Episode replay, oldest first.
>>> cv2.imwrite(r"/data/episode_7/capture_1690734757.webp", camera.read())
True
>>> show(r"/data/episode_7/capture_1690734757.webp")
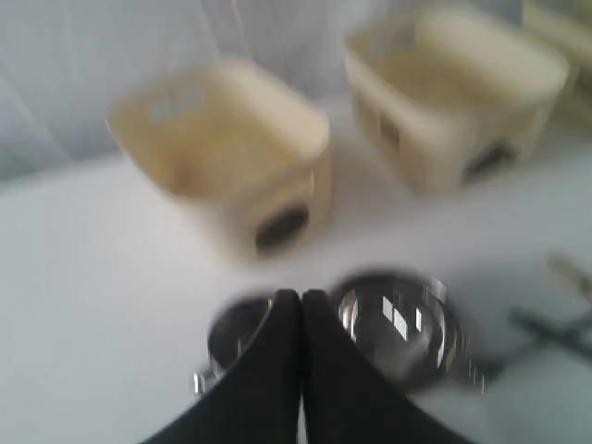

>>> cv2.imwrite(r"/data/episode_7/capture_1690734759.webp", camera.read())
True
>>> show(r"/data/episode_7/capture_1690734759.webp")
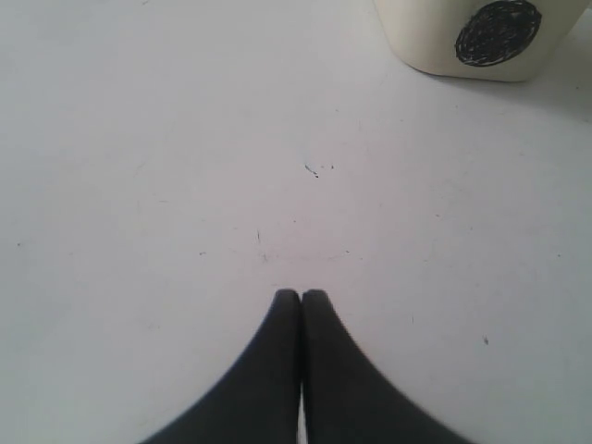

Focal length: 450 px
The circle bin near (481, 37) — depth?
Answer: 0.430 m
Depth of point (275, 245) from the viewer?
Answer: 0.295 m
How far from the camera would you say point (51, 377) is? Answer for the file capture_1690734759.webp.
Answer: 0.211 m
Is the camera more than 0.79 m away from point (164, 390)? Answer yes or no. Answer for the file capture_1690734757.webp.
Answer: no
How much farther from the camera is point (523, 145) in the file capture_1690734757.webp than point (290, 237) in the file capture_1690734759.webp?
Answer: 0.194 m
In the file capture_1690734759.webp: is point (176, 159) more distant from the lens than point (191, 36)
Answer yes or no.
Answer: no
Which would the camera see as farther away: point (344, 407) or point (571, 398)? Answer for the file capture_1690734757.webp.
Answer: point (571, 398)
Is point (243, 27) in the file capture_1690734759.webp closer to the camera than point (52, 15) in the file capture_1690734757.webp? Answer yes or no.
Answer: yes
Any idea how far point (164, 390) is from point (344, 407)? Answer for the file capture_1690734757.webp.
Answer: 0.396 m
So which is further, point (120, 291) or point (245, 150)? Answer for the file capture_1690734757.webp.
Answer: point (245, 150)
